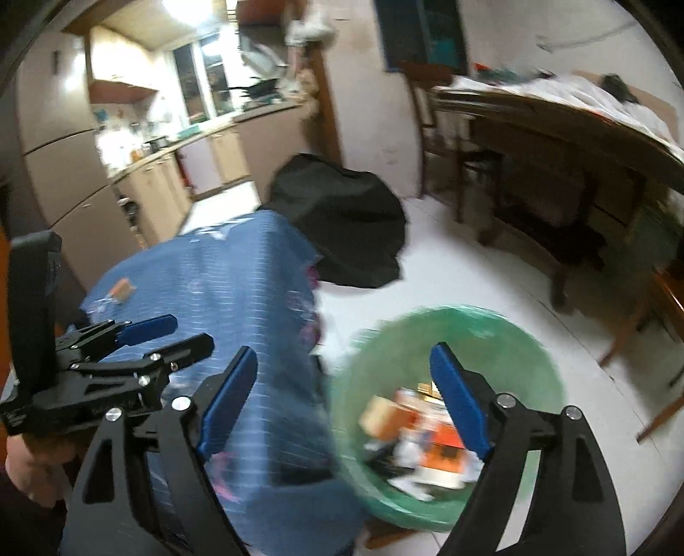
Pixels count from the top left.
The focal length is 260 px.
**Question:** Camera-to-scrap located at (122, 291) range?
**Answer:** 15 inches

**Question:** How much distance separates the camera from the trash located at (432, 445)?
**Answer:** 9 inches

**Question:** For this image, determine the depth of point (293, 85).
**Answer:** 66 inches

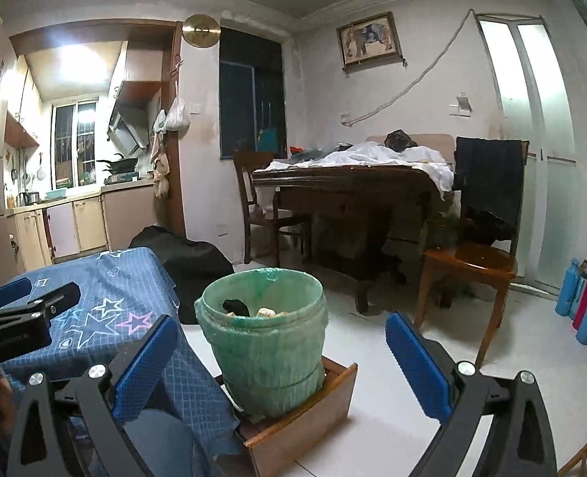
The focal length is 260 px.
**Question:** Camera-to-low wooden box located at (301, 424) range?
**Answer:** 18 inches

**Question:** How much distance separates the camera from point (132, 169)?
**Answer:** 84 inches

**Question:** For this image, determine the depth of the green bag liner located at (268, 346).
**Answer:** 15 inches

